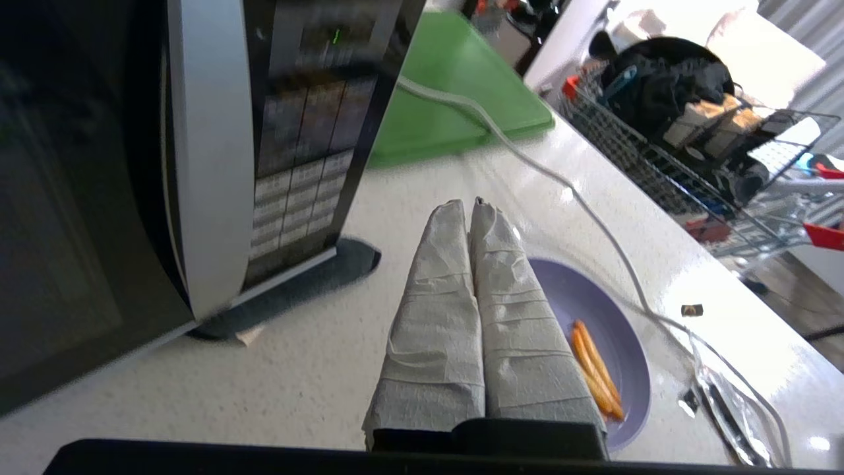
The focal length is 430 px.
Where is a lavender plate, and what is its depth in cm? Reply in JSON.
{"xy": [581, 302], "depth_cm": 46.7}
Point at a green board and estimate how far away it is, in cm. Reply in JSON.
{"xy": [452, 63], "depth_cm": 63.8}
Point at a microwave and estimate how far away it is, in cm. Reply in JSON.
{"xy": [192, 107], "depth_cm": 14.6}
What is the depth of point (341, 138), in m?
0.254
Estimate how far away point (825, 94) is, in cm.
312.5
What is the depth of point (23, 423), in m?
0.256
